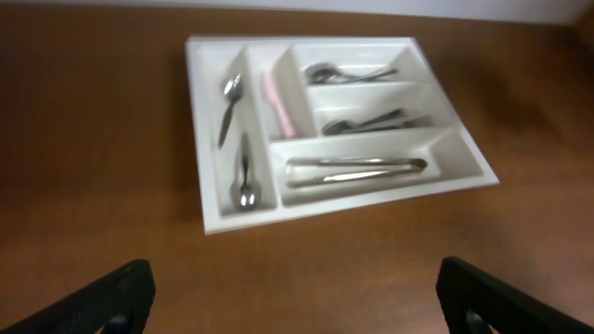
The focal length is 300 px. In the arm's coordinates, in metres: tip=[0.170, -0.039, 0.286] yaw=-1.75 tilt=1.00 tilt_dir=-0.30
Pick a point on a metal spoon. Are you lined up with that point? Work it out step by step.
Metal spoon: at (234, 87)
Spot straight below the gripper: (247, 323)
Error right in the image ≈ -0.055 m
Error up in the image ≈ 0.341 m
Image right, in the arm's axes = (cos(yaw), sin(yaw)) = (cos(-1.75), sin(-1.75)) = (-0.178, -0.984)
Image up, in the arm's axes = (-sin(yaw), cos(yaw)) = (0.984, -0.178)
Move = error right × image right + error up × image up = -0.055 × (-0.178, -0.984) + 0.341 × (0.984, -0.178) = (0.345, -0.007) m
New position = tip + move = (0.170, -0.039) + (0.345, -0.007) = (0.515, -0.046) m
Length of the move = √(0.345² + (-0.007)²) = 0.345 m
Lined up (within 0.02 m)? 0.345 ≥ 0.02, so no
